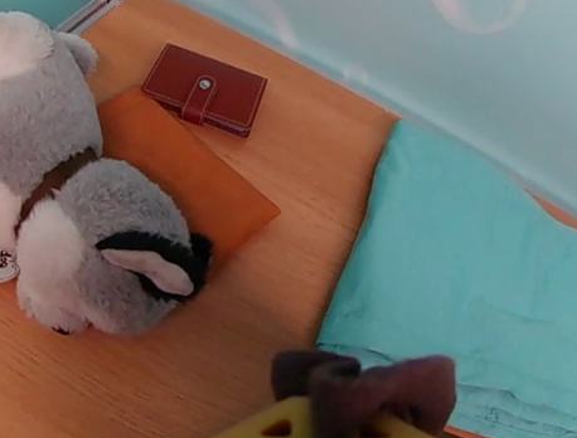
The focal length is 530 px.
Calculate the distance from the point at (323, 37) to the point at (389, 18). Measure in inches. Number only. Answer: 3.3
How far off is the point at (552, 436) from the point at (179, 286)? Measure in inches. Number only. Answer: 13.1
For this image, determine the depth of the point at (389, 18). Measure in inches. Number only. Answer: 21.1
